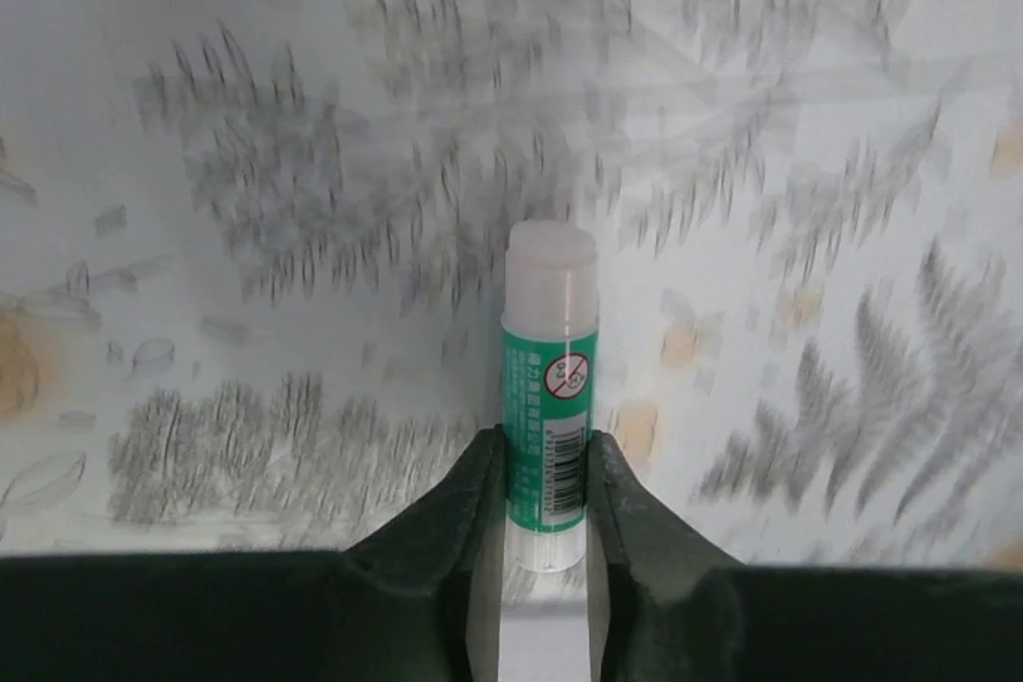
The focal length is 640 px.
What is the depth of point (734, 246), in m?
0.142
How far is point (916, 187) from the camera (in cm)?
14.5
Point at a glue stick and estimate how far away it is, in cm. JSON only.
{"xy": [549, 275], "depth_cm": 11.3}
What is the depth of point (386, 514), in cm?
16.0
